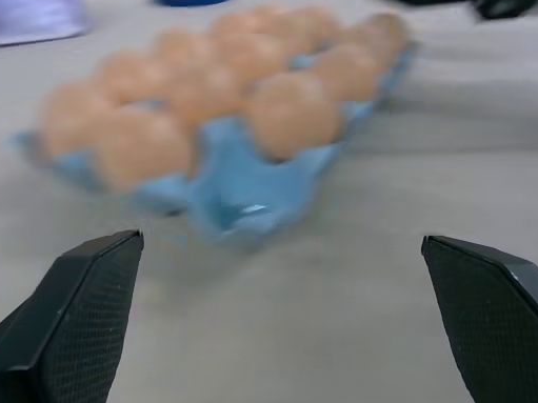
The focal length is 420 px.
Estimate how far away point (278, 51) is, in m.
0.239
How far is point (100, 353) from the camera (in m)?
0.075
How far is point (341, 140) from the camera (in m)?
0.212
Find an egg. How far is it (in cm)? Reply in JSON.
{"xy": [291, 114], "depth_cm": 18.9}
